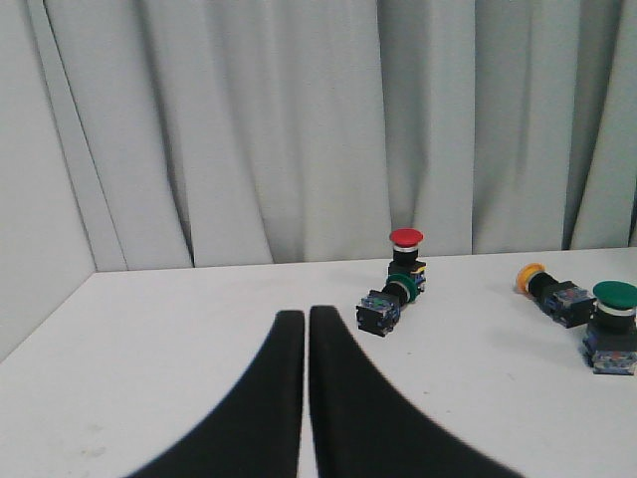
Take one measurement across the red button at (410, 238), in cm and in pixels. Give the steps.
Physical span ≈ 3.8 cm
Opposite edges: (389, 238), (423, 238)
Apparent span = 423 - 389 = 34 px
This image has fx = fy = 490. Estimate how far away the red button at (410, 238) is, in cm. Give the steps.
Depth = focal length × physical span / apparent span = 490 × 3.8 / 34 = 54.8 cm
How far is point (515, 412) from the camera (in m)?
0.40
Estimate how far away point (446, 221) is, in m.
0.66
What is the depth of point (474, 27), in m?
0.56
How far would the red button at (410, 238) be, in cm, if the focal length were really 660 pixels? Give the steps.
Depth = focal length × physical span / apparent span = 660 × 3.8 / 34 = 73.8 cm
